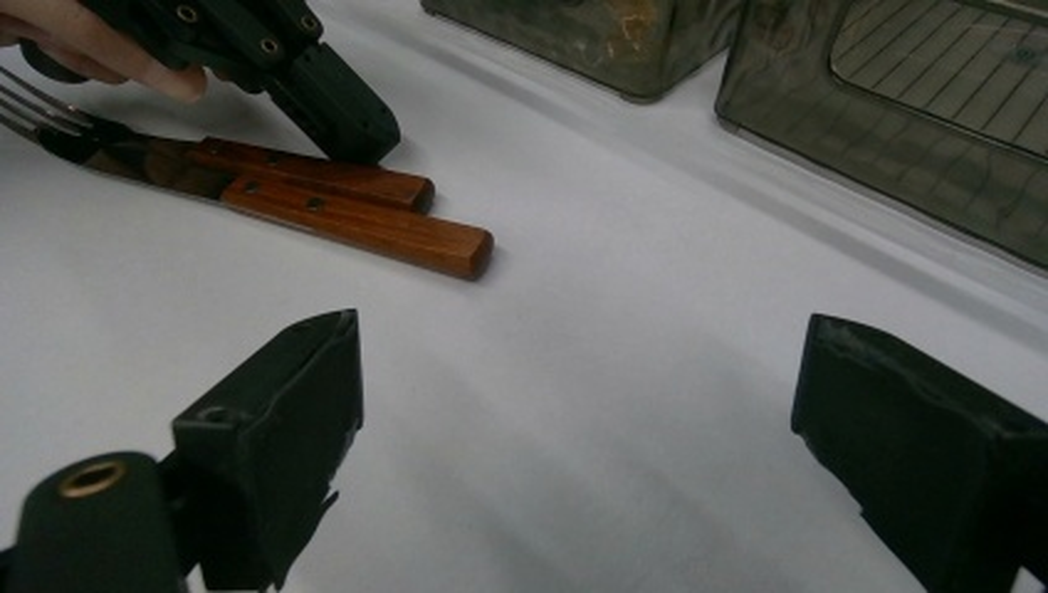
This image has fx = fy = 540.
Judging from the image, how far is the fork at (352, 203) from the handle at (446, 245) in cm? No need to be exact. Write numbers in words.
four centimetres
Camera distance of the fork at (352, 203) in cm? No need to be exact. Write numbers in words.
eighteen centimetres
